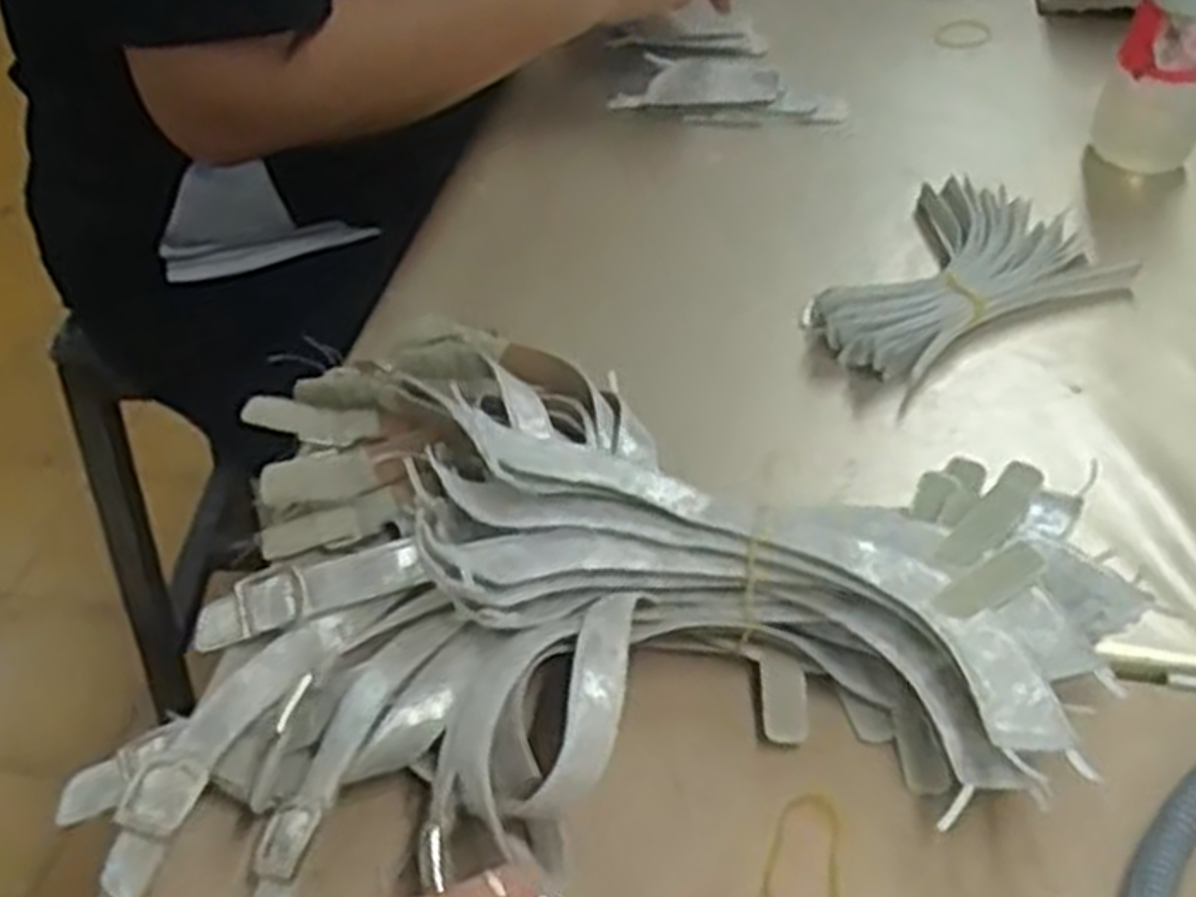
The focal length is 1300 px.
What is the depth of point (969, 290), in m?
0.718
